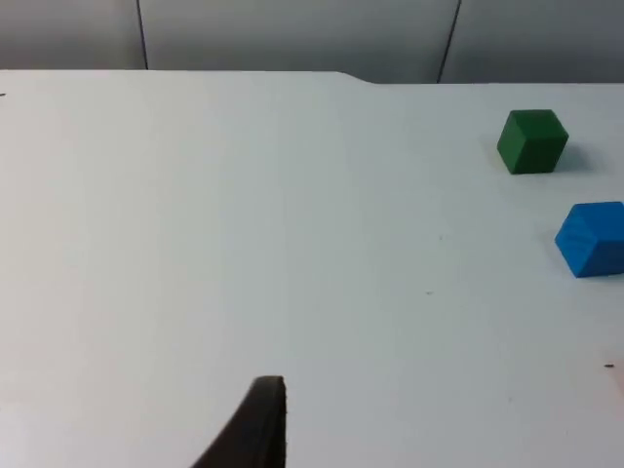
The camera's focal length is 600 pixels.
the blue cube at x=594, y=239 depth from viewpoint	53.9 centimeters
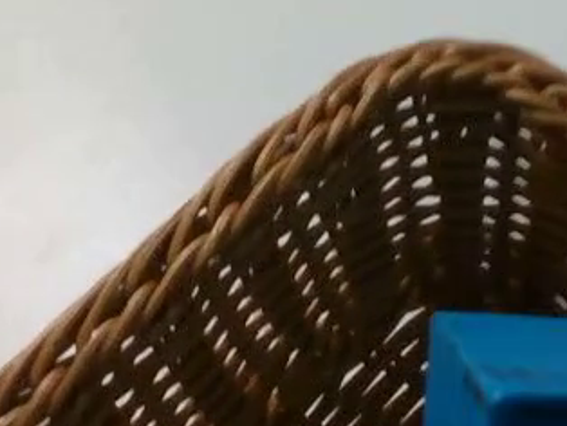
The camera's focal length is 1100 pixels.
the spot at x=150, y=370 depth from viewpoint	25.6 centimeters
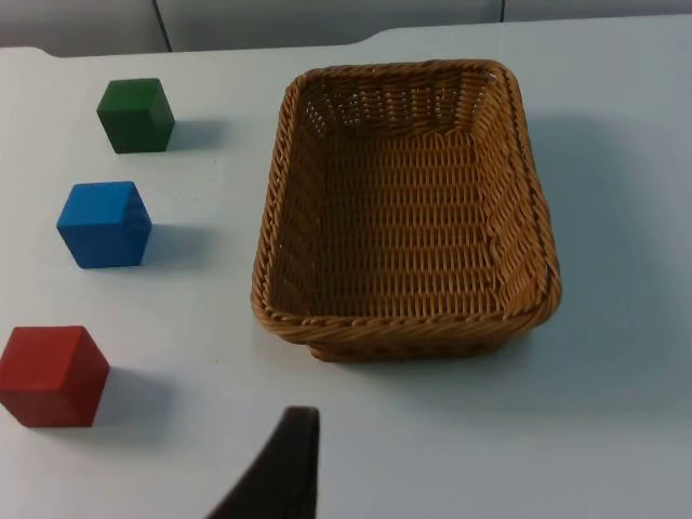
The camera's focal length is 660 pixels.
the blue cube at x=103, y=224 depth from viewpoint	50.7 centimeters
